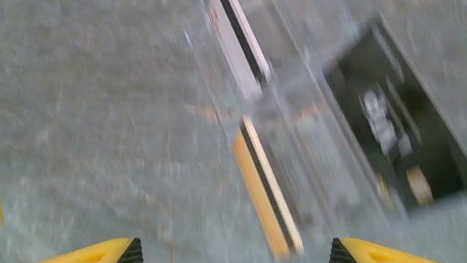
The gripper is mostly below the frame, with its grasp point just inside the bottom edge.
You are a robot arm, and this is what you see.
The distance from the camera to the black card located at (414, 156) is 0.161 m.
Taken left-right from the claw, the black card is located 0.079 m right.
